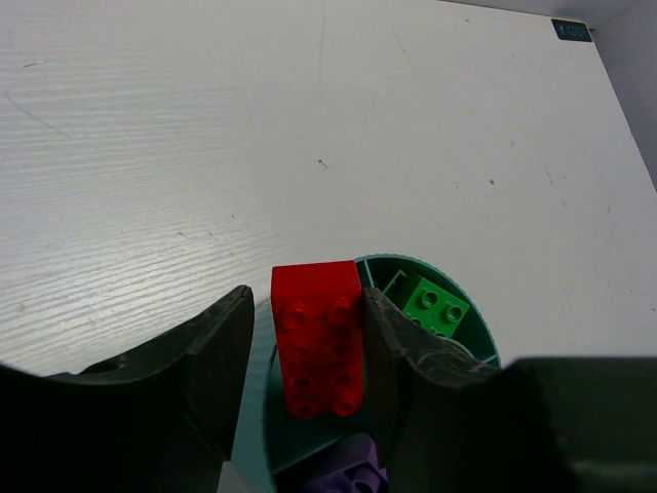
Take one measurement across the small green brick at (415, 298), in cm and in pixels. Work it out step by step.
Physical size ≈ 4.2 cm
Endpoints: (390, 283), (458, 324)
Size in the image = √((458 − 390)² + (324 − 283)²) = 79 px
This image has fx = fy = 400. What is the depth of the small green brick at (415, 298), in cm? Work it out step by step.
Depth = focal length × physical size / size in the image = 400 × 4.2 / 79 = 21.3 cm
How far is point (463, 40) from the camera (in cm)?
45.8
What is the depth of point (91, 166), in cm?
23.9
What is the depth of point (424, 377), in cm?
6.6
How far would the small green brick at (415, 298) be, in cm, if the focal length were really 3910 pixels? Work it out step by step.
Depth = focal length × physical size / size in the image = 3910 × 4.2 / 79 = 207.9 cm
